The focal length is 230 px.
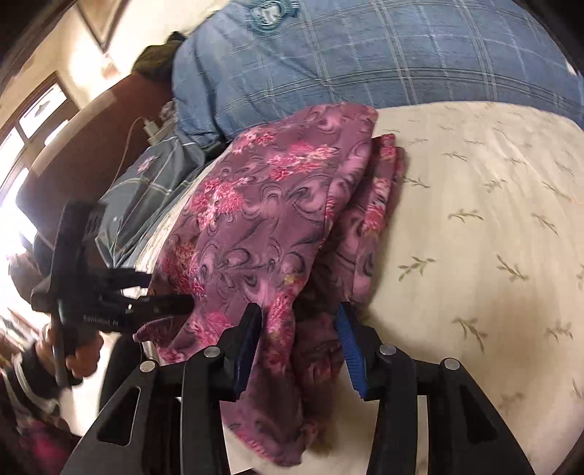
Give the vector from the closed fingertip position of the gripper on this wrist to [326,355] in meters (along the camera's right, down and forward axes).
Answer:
(0.014, 0.019, -0.022)

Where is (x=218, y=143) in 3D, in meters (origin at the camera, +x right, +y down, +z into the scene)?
(-0.216, -0.292, 0.553)

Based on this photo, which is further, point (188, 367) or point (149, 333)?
point (149, 333)

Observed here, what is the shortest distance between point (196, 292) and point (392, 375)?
15.7 centimetres

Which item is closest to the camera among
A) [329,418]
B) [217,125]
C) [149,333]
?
[329,418]

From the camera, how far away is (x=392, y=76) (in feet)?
0.889

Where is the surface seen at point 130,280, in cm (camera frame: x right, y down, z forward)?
(-18.6, 3.6, 20.0)

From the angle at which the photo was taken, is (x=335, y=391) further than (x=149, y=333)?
No

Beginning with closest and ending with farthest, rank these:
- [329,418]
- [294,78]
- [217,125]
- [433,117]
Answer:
[329,418], [433,117], [294,78], [217,125]

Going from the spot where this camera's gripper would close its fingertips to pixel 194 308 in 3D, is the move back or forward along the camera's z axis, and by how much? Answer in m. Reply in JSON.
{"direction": "forward", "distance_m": 0.037}

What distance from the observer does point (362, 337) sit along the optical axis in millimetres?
84

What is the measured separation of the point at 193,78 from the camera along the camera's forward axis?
47.3 centimetres

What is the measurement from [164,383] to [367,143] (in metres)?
0.188

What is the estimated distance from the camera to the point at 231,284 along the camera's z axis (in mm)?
136

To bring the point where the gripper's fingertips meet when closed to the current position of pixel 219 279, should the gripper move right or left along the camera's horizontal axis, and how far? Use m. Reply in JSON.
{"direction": "left", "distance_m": 0.052}

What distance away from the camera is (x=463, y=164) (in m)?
0.152

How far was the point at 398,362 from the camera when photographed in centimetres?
6.6

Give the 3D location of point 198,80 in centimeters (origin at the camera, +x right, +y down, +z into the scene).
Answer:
(-28.4, -48.6, 47.2)

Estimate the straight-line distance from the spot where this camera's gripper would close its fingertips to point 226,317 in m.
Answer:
0.046

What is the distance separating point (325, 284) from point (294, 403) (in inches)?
2.62

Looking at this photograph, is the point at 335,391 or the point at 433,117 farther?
the point at 433,117

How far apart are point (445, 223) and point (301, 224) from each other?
0.315ft

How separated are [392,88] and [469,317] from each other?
37.5 cm

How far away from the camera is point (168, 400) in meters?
0.056

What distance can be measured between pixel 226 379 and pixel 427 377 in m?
0.072

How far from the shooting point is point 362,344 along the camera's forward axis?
3.12 inches

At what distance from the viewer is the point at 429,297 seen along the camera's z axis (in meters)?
0.105
